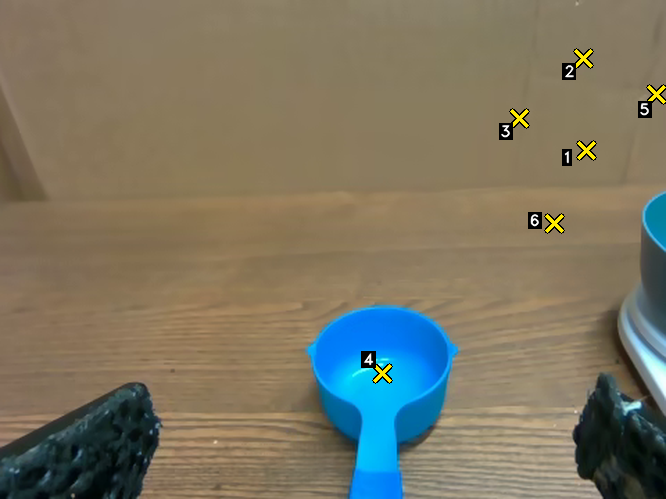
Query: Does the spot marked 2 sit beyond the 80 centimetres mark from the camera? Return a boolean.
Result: false
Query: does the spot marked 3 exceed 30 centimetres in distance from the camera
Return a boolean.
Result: true
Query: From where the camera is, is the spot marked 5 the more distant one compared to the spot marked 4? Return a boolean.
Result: true
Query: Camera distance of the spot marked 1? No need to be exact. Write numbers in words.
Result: fifty-six centimetres
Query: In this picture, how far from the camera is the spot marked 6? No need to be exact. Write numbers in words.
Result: forty-nine centimetres
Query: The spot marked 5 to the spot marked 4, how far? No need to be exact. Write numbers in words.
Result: fifty centimetres
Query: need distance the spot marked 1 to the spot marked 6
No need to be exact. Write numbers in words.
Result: fourteen centimetres
